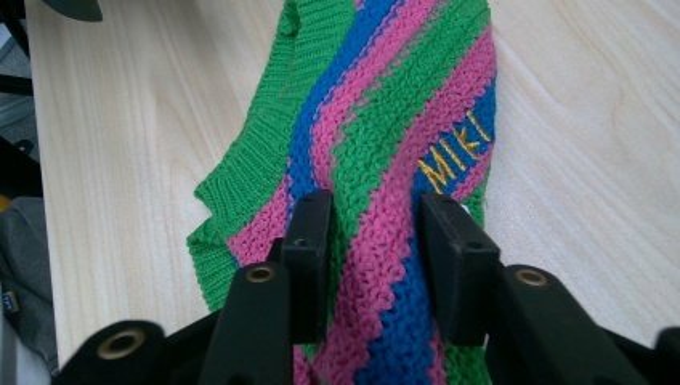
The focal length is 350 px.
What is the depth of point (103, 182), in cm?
16.9
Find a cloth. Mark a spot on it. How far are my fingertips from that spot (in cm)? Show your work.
Where the fingertips would meet: pixel (367, 212), depth: about 11.2 cm
Cloth: pixel (388, 138), depth: about 10.3 cm
Forward = object depth - fingertip depth = 10.3 - 11.2 = -0.9 cm
Right of the fingertips: about 0.6 cm
Down from the fingertips: about -2.2 cm
Straight-line distance = sqrt(forward^2 + right^2 + down^2) = sqrt((-0.9)^2 + 0.6^2 + (-2.2)^2) = 2.5 cm
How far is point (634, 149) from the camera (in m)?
0.131
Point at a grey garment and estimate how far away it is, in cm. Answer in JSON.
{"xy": [24, 257], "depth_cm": 26.0}
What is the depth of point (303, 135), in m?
0.113
